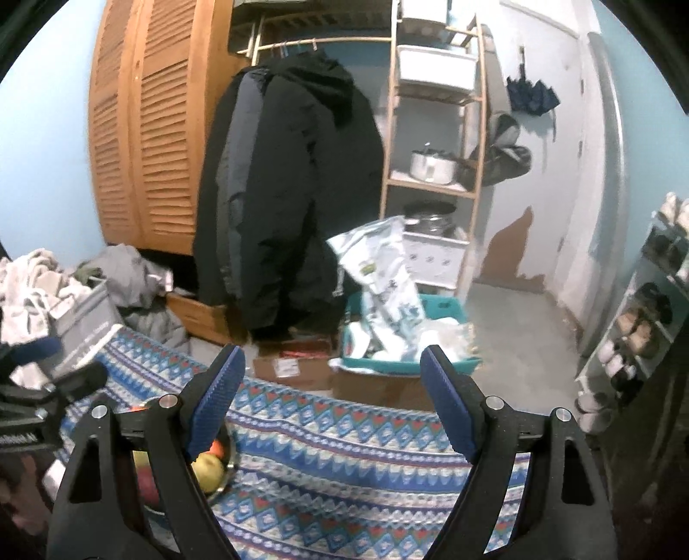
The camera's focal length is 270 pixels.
Question: Which has more distance from the camera: the spot at [409, 416] or the spot at [449, 78]?
Answer: That would be the spot at [449, 78].

Question: Which has more distance from the camera: the spot at [262, 176] or the spot at [125, 184]?
Answer: That would be the spot at [125, 184].

Question: Which has more distance from the camera: the spot at [339, 288] or the spot at [407, 500]?
Answer: That would be the spot at [339, 288].

Question: I want to know how far the spot at [339, 288] is from the spot at [246, 140].
Answer: 43.4 centimetres

Question: Quick one: depth of the spot at [246, 140]?
Answer: Depth: 56.8 centimetres.

Question: dist the spot at [407, 500] to the spot at [449, 78]?
Answer: Straight line: 94.2 centimetres.

Question: Please estimate how far the spot at [262, 176] lies from the spot at [125, 184].
Answer: Close to 67.7 centimetres.

